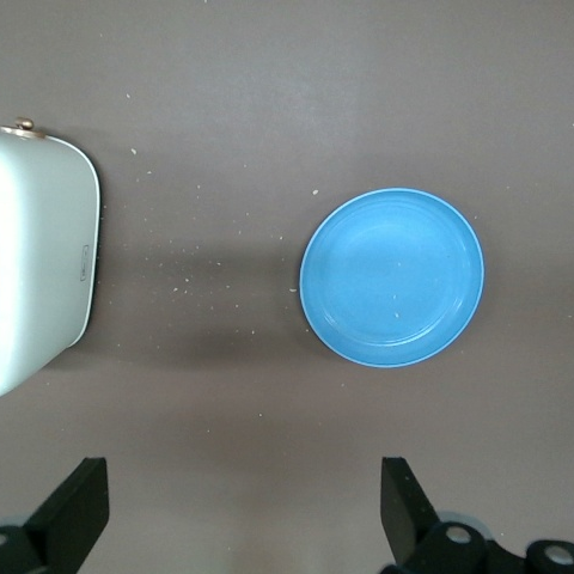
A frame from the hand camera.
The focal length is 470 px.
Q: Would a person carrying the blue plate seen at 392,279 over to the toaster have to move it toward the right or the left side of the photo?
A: left
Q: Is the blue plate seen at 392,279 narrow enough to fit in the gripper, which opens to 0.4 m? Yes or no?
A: yes
